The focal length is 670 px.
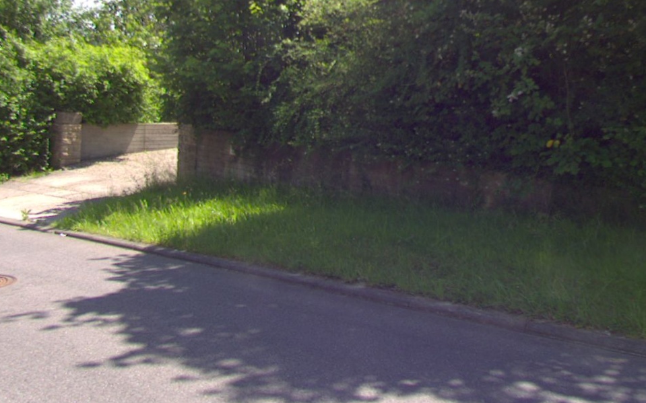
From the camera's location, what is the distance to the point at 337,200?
30.7 feet

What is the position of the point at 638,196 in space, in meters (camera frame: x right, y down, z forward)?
(3.36, -0.06, 7.18)

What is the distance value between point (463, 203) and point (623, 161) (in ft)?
6.79

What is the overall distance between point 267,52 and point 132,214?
3190mm

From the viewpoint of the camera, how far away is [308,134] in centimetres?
990

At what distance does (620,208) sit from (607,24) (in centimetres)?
219

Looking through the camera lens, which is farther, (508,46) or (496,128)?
(496,128)

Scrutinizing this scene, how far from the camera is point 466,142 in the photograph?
8.46 metres

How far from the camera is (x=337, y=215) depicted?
816cm

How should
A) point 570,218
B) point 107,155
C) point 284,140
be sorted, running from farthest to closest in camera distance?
point 107,155
point 284,140
point 570,218

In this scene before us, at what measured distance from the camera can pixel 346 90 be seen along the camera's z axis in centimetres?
935

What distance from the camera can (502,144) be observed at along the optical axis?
816 centimetres

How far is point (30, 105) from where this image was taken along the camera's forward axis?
16.0m

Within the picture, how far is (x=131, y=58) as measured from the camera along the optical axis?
1675 centimetres

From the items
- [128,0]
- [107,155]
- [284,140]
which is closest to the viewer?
[284,140]

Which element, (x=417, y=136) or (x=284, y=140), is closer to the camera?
(x=417, y=136)

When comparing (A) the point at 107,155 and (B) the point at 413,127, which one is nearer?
(B) the point at 413,127

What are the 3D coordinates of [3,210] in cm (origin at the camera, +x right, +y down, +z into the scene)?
(-558, 14, 1186)

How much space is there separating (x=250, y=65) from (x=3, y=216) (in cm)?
468

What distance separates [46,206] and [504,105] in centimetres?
830

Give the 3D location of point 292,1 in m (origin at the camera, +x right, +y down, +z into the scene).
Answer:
(-0.47, -3.02, 10.18)

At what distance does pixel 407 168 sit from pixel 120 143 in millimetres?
10877

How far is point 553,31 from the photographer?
7.17 m
